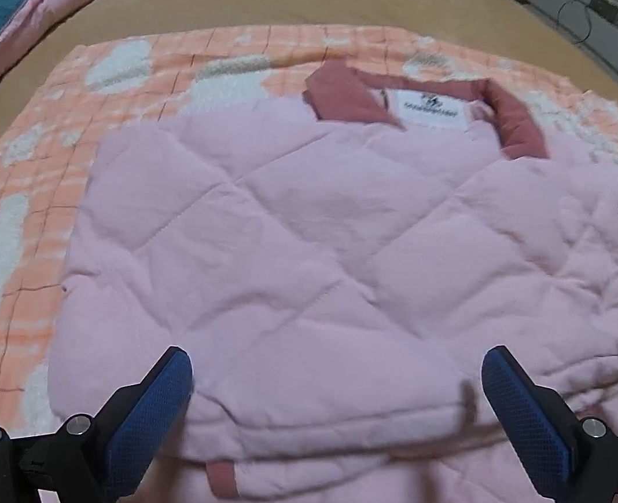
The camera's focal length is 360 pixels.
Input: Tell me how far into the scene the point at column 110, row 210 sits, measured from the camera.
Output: 16 cm, roughly.
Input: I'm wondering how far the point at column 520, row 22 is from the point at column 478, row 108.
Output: Looks like 75 cm.
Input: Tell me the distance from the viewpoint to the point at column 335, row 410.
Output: Around 11 cm.
